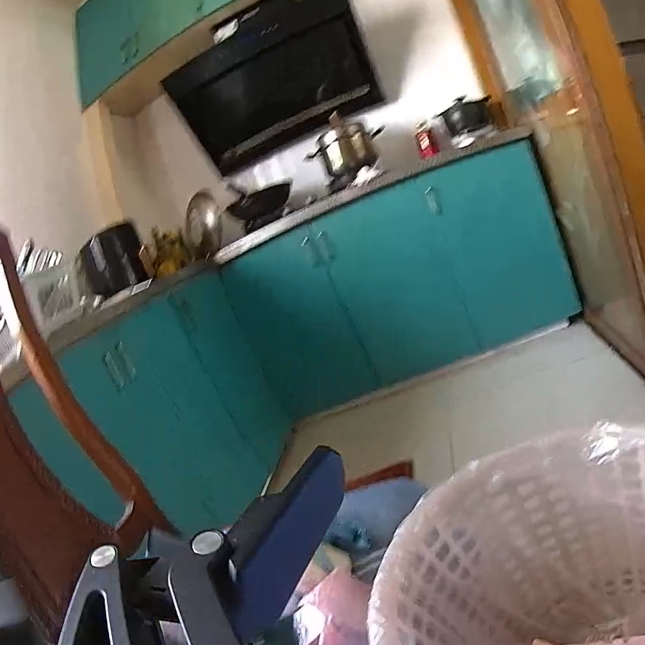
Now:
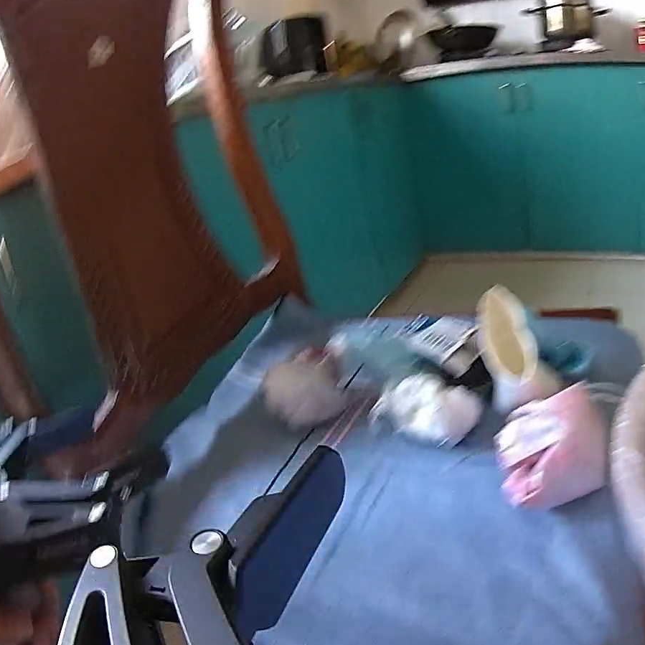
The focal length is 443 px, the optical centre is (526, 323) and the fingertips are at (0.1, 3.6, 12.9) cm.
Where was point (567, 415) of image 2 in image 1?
[327, 602]
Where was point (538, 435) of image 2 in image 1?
[312, 623]
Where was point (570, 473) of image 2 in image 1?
out of view
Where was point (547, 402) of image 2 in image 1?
[314, 592]
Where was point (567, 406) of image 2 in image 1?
[328, 592]
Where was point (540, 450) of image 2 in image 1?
[317, 634]
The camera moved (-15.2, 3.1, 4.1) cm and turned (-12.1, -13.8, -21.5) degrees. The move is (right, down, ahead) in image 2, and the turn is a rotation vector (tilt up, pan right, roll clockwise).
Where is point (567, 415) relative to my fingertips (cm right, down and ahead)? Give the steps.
Same point in image 1: (327, 602)
Lens distortion: too large to triangulate
Estimated depth ≈ 26.3 cm
Right of the camera ≈ 2.5 cm
Down from the camera ≈ 5.6 cm
From the fingertips = (right, down, depth) − fingertips = (2.5, 5.6, 26.3) − (0.1, 3.6, 12.9) = (2.4, 2.0, 13.4) cm
Would closing now pinch that exact spot? no
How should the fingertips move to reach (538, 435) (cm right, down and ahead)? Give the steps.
Same point in image 1: (312, 623)
Lens distortion: too large to triangulate
Estimated depth ≈ 26.1 cm
Right of the camera = (x − centre x) × depth / focal length = (538 − 526) × 26.1 / 443 = 0.7 cm
Down from the camera = (y − centre y) × depth / focal length = (435 − 323) × 26.1 / 443 = 6.6 cm
From the fingertips = (right, down, depth) − fingertips = (0.7, 6.6, 26.1) − (0.1, 3.6, 12.9) = (0.6, 3.0, 13.2) cm
Would closing now pinch that exact spot? no
